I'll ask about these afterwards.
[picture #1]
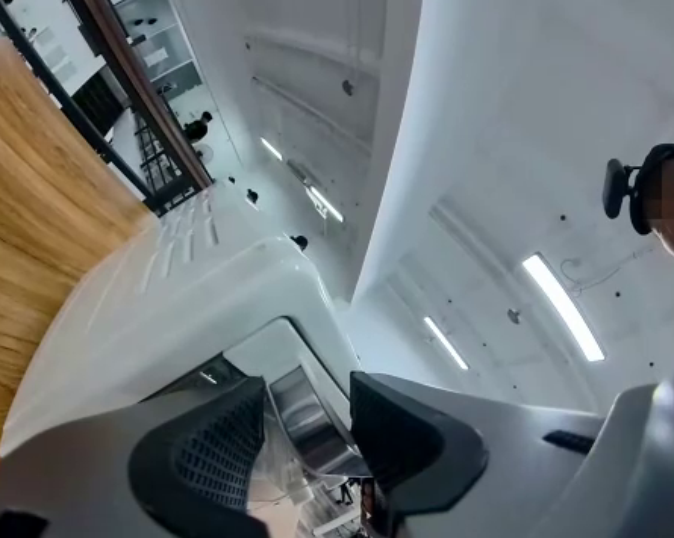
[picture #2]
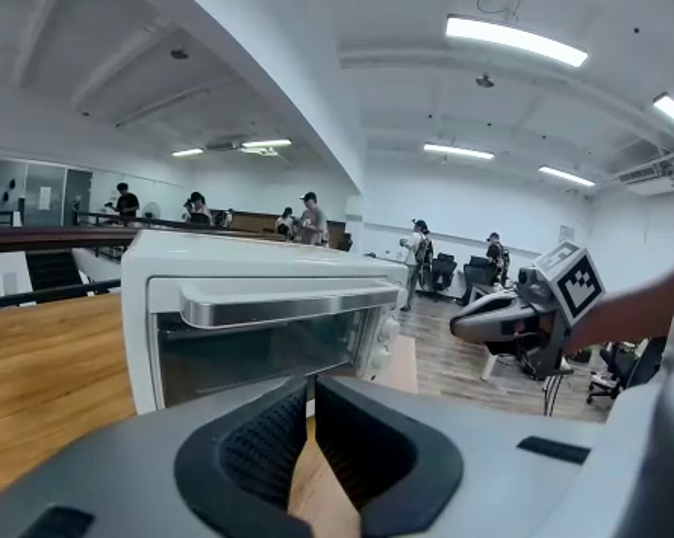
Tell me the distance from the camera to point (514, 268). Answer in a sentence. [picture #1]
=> The depth is 273 cm.
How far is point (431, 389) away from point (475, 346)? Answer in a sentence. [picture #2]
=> I'd say 140 cm.
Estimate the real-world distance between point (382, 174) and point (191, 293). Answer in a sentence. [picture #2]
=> The distance is about 529 cm.
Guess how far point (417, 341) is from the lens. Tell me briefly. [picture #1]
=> Around 494 cm.
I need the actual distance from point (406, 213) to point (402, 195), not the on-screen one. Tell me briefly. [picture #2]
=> Around 41 cm.
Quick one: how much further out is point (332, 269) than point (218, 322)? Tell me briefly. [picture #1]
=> 534 cm.
